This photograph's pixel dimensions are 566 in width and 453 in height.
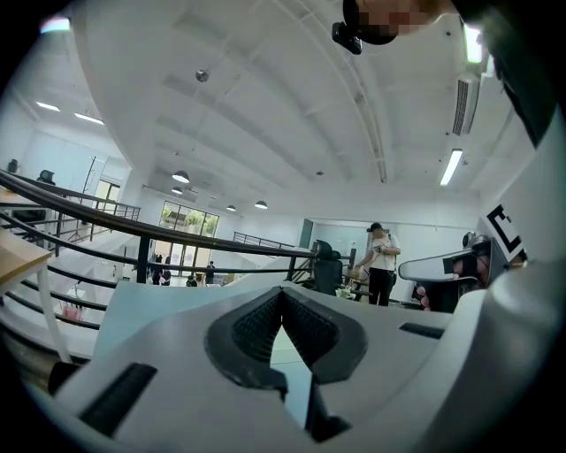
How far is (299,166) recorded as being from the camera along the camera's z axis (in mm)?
4469

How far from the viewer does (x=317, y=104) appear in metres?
2.041

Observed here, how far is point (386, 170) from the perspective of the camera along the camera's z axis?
3004 millimetres

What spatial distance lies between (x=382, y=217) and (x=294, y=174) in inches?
137.11

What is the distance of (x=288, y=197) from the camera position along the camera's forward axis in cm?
611.0

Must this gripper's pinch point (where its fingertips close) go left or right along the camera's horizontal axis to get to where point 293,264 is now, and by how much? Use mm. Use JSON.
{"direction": "right", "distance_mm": 135}

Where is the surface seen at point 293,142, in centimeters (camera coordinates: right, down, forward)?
(33.2, -229.4, 337.1)

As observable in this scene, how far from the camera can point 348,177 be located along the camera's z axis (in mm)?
4242

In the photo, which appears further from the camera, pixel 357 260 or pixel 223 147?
pixel 357 260

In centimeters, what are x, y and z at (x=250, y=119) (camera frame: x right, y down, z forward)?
(-75.3, -259.9, 275.1)

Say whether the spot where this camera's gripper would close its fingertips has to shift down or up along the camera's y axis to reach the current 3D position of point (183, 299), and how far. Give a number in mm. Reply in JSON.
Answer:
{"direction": "down", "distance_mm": 293}

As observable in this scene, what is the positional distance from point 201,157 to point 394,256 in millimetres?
6439

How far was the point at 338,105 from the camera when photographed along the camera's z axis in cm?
192.4

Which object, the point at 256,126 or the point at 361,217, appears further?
the point at 361,217

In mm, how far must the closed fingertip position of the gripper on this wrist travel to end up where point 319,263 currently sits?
1203

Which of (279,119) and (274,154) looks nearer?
(279,119)

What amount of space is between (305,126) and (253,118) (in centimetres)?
131.7

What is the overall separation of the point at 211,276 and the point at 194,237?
753.6 cm

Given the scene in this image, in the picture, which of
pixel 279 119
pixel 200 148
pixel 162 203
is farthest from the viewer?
pixel 162 203

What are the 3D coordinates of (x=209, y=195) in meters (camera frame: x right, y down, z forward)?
(-3.661, -1.474, 6.219)

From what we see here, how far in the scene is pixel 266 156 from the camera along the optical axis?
419.9 centimetres

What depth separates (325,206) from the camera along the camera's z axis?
190.82 inches

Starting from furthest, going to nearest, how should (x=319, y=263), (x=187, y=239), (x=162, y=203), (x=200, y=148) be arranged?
(x=162, y=203), (x=200, y=148), (x=319, y=263), (x=187, y=239)

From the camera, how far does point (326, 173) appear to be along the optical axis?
179.80 inches

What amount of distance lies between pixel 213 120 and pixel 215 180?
11.887ft

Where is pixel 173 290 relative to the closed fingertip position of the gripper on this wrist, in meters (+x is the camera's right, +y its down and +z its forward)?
(-0.544, 0.280, 0.407)

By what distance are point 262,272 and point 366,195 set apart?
13.997 feet
